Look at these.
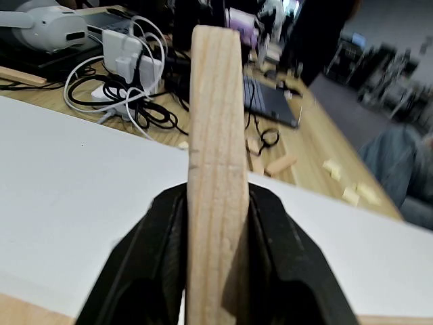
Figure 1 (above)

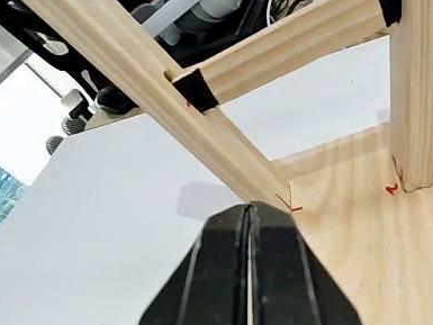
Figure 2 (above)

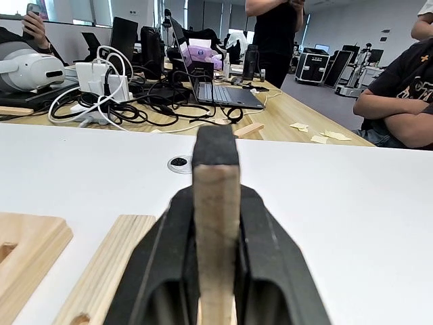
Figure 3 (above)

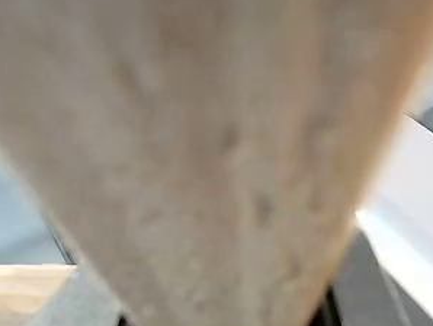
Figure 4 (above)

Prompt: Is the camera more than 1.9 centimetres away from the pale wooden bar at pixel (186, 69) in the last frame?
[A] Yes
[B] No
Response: [A] Yes

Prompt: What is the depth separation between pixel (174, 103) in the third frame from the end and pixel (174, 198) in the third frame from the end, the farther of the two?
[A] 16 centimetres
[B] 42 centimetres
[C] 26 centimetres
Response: [A] 16 centimetres

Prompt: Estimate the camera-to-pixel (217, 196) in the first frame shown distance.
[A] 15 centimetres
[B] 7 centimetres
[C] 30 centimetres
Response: [B] 7 centimetres

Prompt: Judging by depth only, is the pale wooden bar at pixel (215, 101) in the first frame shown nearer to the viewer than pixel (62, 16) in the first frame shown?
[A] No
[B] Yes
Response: [B] Yes

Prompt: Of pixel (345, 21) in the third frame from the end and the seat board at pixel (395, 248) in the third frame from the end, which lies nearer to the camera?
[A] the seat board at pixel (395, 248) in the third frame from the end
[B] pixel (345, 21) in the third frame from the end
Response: [B] pixel (345, 21) in the third frame from the end

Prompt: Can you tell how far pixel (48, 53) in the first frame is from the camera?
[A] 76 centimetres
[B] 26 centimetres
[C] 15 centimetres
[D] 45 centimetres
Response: [D] 45 centimetres

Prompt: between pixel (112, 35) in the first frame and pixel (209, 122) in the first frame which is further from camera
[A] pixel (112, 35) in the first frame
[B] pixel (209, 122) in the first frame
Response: [A] pixel (112, 35) in the first frame

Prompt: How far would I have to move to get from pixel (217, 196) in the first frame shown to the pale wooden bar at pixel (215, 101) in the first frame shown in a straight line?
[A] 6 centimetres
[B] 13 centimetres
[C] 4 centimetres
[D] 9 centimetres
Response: [C] 4 centimetres

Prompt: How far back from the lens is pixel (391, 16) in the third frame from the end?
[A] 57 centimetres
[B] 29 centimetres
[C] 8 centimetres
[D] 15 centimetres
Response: [D] 15 centimetres

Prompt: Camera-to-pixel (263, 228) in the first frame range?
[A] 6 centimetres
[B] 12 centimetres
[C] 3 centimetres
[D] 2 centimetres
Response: [A] 6 centimetres

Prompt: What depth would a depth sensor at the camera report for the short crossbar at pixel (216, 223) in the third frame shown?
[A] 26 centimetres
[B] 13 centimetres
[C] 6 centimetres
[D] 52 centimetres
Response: [C] 6 centimetres

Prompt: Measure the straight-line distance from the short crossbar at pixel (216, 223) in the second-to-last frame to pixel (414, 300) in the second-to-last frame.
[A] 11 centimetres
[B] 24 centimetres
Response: [B] 24 centimetres

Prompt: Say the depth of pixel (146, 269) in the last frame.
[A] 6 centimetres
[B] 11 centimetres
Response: [A] 6 centimetres

